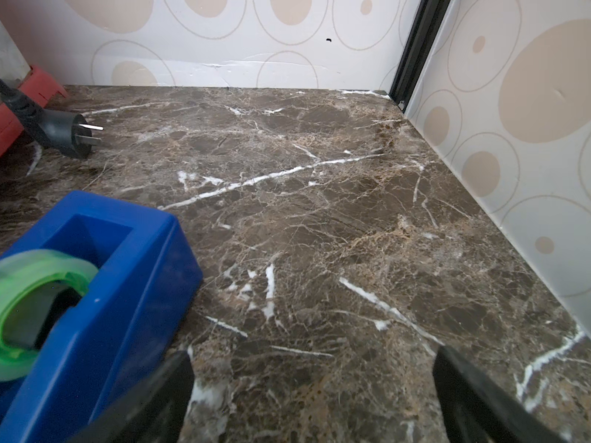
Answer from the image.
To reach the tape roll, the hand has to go left.
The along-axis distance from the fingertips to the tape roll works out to 1.1 centimeters.
